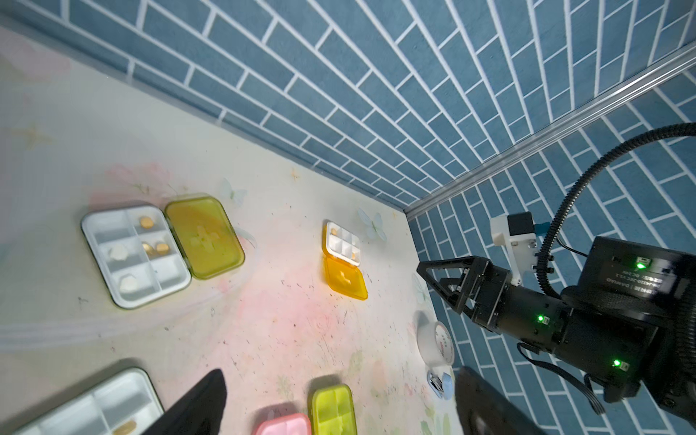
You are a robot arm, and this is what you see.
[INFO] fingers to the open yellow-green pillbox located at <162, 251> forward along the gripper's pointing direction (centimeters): 17.5
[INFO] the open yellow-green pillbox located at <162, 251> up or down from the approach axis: down
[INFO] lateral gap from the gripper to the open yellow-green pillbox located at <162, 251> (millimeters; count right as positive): -200
